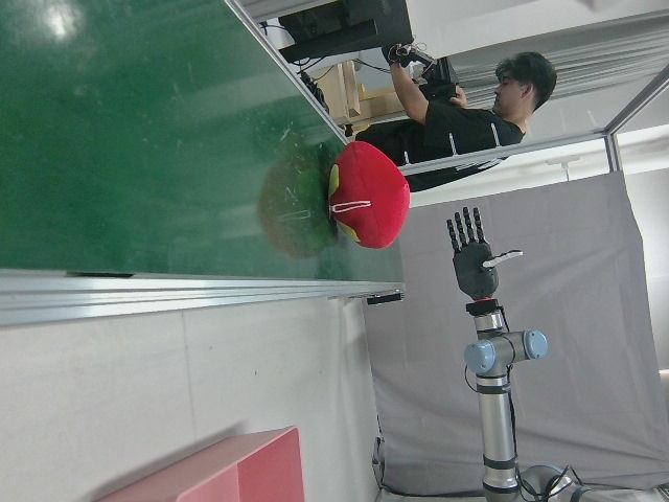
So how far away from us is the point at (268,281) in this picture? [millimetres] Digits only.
424
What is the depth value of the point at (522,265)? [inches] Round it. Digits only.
66
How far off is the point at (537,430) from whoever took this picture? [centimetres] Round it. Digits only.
163
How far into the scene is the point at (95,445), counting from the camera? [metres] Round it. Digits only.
0.47
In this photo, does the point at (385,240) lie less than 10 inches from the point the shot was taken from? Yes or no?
no
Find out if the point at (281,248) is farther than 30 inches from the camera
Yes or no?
no
